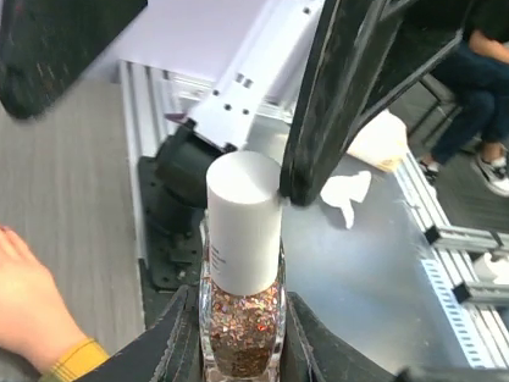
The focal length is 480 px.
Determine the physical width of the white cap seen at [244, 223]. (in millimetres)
14mm

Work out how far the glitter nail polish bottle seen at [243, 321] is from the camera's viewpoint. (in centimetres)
10.7cm

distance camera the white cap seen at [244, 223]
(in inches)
3.4in

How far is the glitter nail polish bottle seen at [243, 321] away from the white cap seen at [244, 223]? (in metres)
0.029m

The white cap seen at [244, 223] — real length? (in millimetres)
30mm

